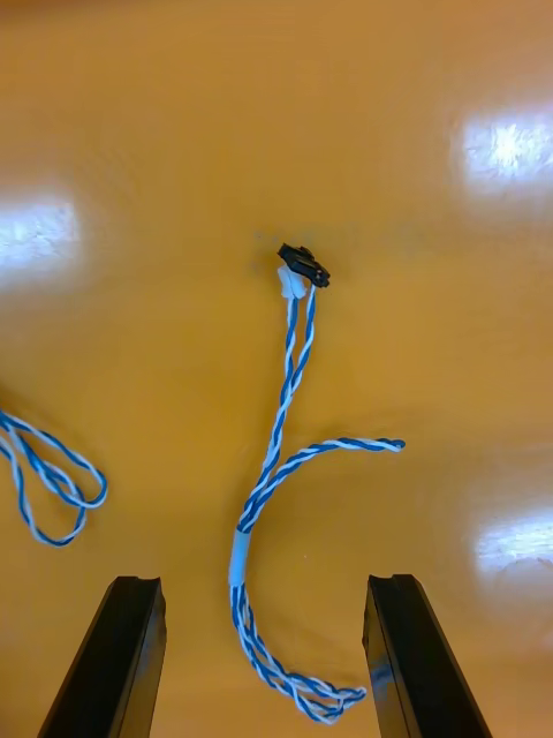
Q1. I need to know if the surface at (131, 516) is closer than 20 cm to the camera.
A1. Yep.

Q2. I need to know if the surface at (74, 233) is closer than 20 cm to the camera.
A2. Yep.

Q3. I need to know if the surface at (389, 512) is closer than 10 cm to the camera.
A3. Nope.

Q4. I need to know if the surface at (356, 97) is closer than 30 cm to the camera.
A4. Yep.

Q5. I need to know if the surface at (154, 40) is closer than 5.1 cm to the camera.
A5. Nope.

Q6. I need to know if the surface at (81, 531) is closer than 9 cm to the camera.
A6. Nope.

